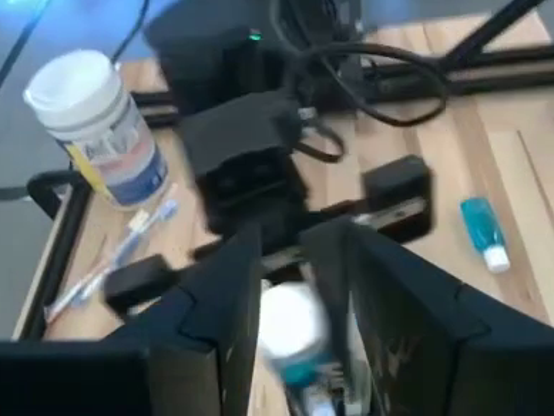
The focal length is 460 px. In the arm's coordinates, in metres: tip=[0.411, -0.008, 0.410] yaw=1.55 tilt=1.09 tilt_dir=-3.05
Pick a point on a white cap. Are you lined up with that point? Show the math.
White cap: at (289, 321)
Spot straight below the gripper: (349, 392)
Gap right in the image ~ -0.023 m
Gap up in the image ~ 0.028 m
Image right, in the arm's axes = (cos(yaw), sin(yaw)) = (cos(1.55), sin(1.55)) = (0.021, 1.000)
Image up, in the arm's axes = (-sin(yaw), cos(yaw)) = (-1.000, 0.021)
Move = gap right * image right + gap up * image up = -0.023 * (0.021, 1.000) + 0.028 * (-1.000, 0.021) = (-0.028, -0.022) m
Goal = tip + move = (0.411, -0.008) + (-0.028, -0.022) = (0.383, -0.030) m
Length of the move = sqrt((-0.028)**2 + (-0.022)**2) = 0.036 m
Lined up (within 0.02 m)? 0.036 >= 0.02, so no
